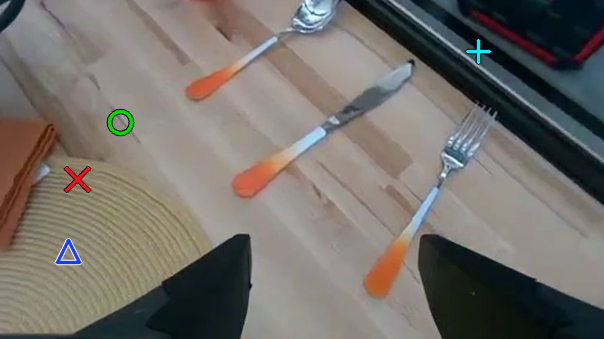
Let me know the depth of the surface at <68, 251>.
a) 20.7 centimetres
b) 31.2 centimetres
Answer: b
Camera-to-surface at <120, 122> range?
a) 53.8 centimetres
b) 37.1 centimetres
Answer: b
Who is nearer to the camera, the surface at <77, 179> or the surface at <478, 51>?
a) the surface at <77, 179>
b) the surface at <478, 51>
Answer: a
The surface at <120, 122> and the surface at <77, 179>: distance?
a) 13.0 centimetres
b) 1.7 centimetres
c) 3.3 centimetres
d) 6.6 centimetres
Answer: d
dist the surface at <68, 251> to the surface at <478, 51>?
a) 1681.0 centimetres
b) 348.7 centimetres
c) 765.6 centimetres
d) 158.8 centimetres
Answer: d
